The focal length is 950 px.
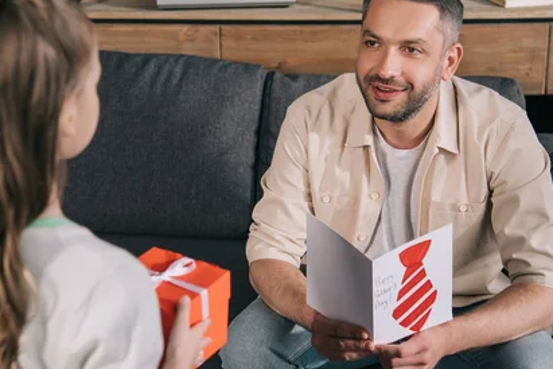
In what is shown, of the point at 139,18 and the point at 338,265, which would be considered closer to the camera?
the point at 338,265

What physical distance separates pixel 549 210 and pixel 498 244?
0.13 m

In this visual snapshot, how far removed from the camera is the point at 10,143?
0.93 metres

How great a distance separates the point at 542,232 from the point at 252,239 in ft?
1.78

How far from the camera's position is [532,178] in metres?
1.74

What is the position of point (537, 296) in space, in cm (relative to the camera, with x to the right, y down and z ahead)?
(46, 20, 167)

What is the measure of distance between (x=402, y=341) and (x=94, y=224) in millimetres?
885

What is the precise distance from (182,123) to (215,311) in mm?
986

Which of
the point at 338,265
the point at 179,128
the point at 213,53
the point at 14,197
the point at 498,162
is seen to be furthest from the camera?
the point at 213,53

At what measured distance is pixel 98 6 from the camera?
2724mm

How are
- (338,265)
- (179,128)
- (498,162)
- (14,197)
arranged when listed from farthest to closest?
(179,128), (498,162), (338,265), (14,197)

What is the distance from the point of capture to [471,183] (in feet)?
5.91

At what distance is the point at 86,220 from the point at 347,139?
2.32ft

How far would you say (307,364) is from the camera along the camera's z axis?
5.85ft

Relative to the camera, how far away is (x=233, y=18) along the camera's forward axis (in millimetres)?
2615

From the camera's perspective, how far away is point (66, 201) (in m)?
2.20

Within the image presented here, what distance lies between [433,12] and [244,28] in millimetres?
980

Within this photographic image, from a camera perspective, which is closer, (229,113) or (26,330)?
(26,330)

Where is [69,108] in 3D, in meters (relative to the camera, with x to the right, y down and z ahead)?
(-0.21, -0.08, 0.98)

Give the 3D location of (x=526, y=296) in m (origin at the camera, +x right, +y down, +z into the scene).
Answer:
(0.44, 0.20, 1.67)

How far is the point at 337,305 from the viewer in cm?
155

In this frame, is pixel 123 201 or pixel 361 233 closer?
pixel 361 233

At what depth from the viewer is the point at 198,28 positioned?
262cm
